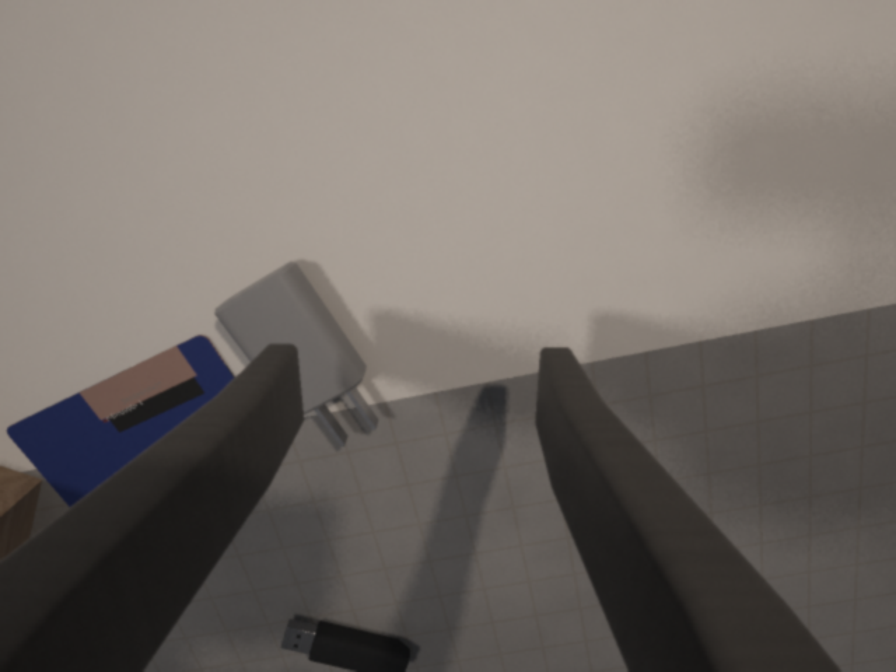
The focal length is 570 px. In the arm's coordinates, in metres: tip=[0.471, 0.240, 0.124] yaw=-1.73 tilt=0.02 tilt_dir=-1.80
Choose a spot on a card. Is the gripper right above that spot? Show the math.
Card: at (119, 416)
Where the gripper would land: (425, 329)
Offset right in the image: about -0.109 m
Offset up in the image: about -0.034 m
Image right, in the arm's axes = (cos(yaw), sin(yaw)) = (cos(-1.73), sin(-1.73)) = (-0.159, -0.987)
Image up, in the arm's axes = (-sin(yaw), cos(yaw)) = (0.987, -0.159)
Move = offset right * image right + offset up * image up = -0.109 * (-0.159, -0.987) + (-0.034) * (0.987, -0.159) = (-0.016, 0.113) m
Goal = tip + move = (0.471, 0.240) + (-0.016, 0.113) = (0.455, 0.353) m
Distance to move = sqrt((-0.016)^2 + 0.113^2) = 0.114 m
Lined up (within 0.02 m)? 0.114 >= 0.02, so no
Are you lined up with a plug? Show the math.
Plug: at (346, 647)
Where the gripper would land: (425, 329)
Offset right in the image: about -0.032 m
Offset up in the image: about -0.133 m
Image right, in the arm's axes = (cos(yaw), sin(yaw)) = (cos(-1.73), sin(-1.73)) = (-0.159, -0.987)
Image up, in the arm's axes = (-sin(yaw), cos(yaw)) = (0.987, -0.159)
Move = offset right * image right + offset up * image up = -0.032 * (-0.159, -0.987) + (-0.133) * (0.987, -0.159) = (-0.126, 0.053) m
Goal = tip + move = (0.471, 0.240) + (-0.126, 0.053) = (0.345, 0.293) m
Distance to move = sqrt((-0.126)^2 + 0.053^2) = 0.137 m
Lined up (within 0.02 m)? 0.137 >= 0.02, so no
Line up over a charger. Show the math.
Charger: at (305, 326)
Where the gripper would land: (425, 329)
Offset right in the image: about -0.035 m
Offset up in the image: about 0.006 m
Image right, in the arm's axes = (cos(yaw), sin(yaw)) = (cos(-1.73), sin(-1.73)) = (-0.159, -0.987)
Image up, in the arm's axes = (-sin(yaw), cos(yaw)) = (0.987, -0.159)
Move = offset right * image right + offset up * image up = -0.035 * (-0.159, -0.987) + 0.006 * (0.987, -0.159) = (0.011, 0.034) m
Goal = tip + move = (0.471, 0.240) + (0.011, 0.034) = (0.482, 0.274) m
Distance to move = sqrt(0.011^2 + 0.034^2) = 0.036 m
Lined up before moving (within 0.02 m)? 0.036 >= 0.02, so no
